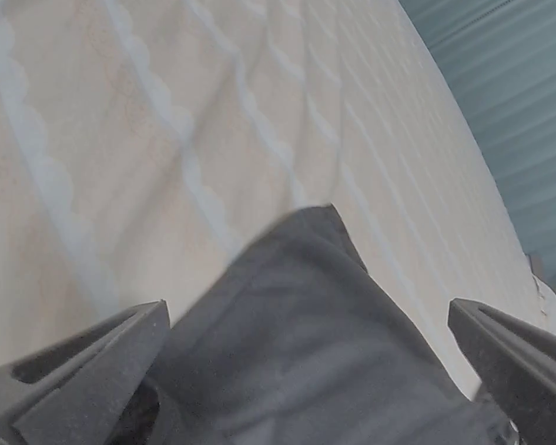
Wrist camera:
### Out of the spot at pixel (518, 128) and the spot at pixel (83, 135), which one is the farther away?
spot at pixel (518, 128)

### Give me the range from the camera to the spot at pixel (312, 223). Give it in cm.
21.6

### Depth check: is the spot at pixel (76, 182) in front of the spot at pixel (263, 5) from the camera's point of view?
Yes

